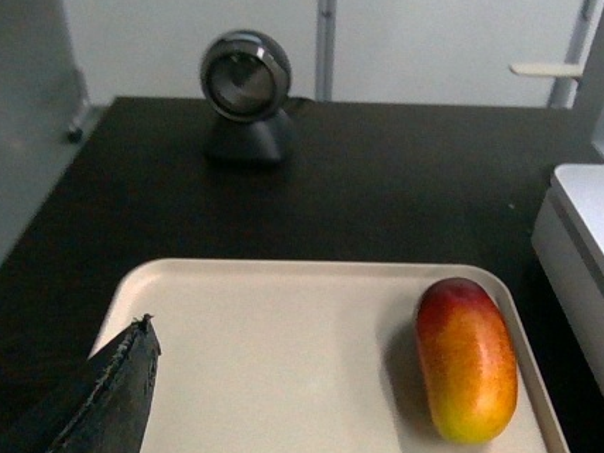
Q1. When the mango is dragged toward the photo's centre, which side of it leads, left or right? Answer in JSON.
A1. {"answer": "left"}

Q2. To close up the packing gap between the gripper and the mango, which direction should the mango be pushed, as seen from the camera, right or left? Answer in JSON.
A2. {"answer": "left"}

